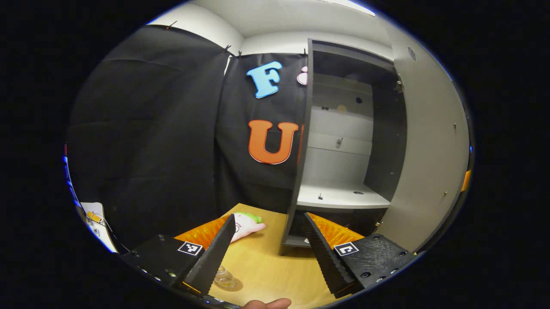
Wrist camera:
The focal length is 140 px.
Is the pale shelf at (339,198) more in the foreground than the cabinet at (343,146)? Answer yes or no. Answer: Yes.
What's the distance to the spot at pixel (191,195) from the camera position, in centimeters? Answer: Approximately 82.0 cm.
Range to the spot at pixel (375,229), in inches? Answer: Approximately 13.1 in.
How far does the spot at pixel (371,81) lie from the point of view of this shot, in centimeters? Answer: Approximately 44.8 cm.
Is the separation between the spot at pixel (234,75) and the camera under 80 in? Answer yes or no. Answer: Yes.
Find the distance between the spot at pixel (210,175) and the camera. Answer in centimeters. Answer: Approximately 97.0 cm.
